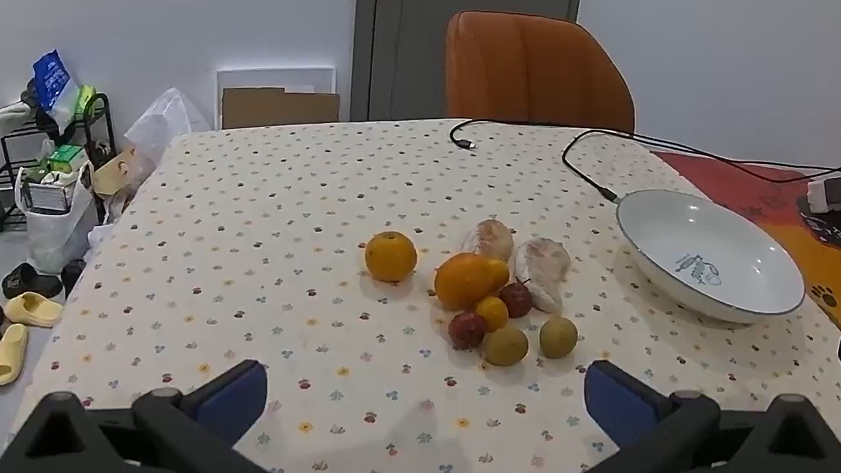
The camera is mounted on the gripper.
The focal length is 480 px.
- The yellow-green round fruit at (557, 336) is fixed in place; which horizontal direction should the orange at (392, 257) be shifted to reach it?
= right
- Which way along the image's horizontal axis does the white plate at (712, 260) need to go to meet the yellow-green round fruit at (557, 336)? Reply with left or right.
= left
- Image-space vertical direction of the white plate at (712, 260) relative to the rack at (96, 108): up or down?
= down
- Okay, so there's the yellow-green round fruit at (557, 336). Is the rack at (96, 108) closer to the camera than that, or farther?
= farther
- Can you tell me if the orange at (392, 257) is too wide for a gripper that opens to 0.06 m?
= No.
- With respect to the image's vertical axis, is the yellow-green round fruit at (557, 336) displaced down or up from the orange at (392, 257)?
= down
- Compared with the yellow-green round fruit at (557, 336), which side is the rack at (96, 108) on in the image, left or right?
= left
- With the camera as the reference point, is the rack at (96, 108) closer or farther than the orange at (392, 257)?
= farther
